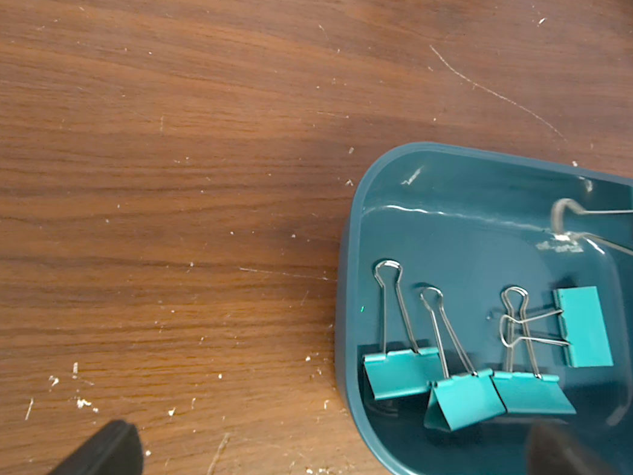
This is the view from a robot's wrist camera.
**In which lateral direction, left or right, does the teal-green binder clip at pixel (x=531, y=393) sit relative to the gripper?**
right

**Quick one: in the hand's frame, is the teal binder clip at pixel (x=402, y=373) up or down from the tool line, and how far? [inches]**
down 4.5

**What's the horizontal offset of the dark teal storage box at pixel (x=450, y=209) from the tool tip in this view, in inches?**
right 3.5

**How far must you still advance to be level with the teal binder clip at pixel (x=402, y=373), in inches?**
4.4

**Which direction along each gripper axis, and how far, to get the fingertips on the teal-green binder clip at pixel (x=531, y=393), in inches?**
right 5.2, down 5.5, forward 4.7

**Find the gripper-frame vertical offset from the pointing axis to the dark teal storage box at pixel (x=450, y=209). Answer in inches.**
down 2.2

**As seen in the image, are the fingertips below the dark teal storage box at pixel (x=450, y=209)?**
yes

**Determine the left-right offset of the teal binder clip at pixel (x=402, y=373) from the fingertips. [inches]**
right 1.8

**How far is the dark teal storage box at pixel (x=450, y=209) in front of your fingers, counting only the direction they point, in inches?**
7.8

